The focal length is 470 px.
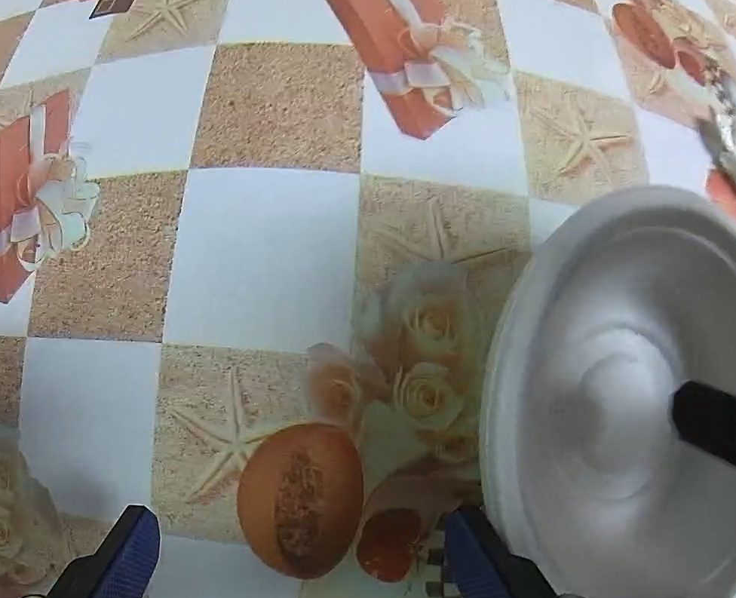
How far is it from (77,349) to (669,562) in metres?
0.225

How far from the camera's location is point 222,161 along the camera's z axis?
16.1 cm

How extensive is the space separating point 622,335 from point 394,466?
9.2 cm

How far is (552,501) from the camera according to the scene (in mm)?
130

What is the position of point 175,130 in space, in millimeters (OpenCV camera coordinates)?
(-72, -70, 164)

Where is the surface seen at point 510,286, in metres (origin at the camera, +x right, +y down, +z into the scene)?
(0.050, -0.006, 0.158)

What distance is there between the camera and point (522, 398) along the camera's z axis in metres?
0.106

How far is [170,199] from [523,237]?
12.8 cm

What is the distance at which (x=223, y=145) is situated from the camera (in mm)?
163

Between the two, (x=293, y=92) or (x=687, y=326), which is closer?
(x=687, y=326)

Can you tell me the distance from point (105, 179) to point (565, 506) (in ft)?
0.675

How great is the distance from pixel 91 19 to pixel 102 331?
174 mm

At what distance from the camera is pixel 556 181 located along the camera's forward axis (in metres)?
0.169

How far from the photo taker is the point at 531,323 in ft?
0.345

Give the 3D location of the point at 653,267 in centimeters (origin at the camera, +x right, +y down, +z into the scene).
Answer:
(9.4, -1.5, 13.3)

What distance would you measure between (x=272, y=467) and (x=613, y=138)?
0.637ft

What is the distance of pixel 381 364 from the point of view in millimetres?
149

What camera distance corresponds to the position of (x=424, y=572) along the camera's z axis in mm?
135

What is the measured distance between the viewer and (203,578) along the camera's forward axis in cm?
12.8

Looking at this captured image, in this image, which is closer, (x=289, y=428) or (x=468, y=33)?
(x=289, y=428)

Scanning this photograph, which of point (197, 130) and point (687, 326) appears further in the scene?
point (197, 130)
